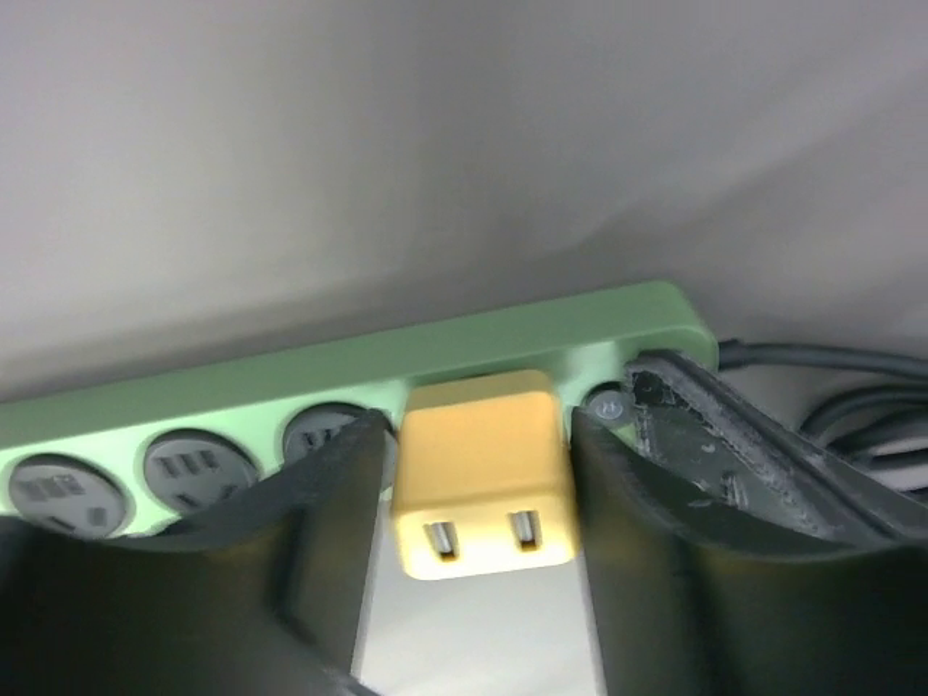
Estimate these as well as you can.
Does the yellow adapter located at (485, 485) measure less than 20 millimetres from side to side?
Nope

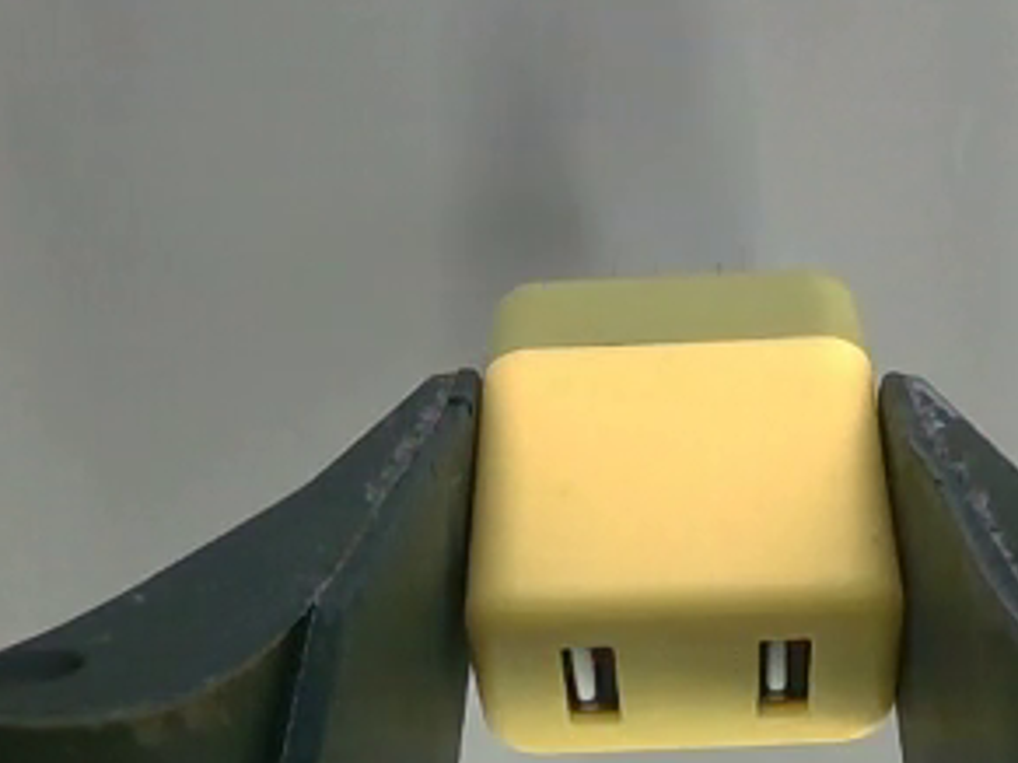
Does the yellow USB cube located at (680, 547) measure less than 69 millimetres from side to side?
Yep

